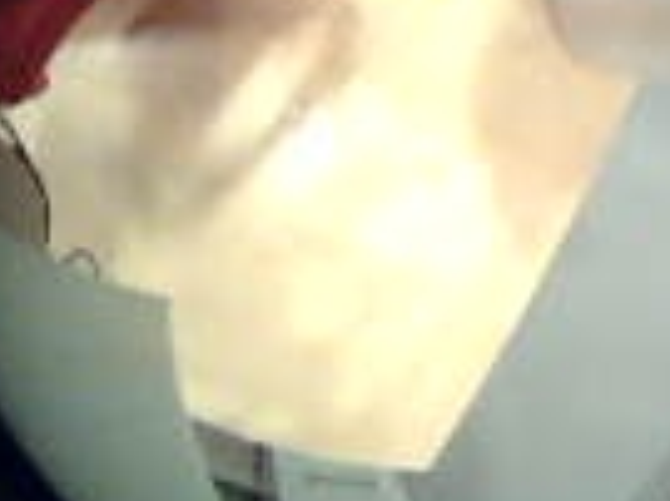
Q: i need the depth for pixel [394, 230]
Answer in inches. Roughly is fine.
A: About 14 in.
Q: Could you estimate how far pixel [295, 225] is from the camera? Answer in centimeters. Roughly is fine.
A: About 35 cm.
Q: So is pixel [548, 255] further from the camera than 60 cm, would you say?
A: No.
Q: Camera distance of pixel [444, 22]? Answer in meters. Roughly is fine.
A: About 0.27 m.
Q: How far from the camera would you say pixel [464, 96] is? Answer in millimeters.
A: About 305 mm.
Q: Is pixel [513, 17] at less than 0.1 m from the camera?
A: No.
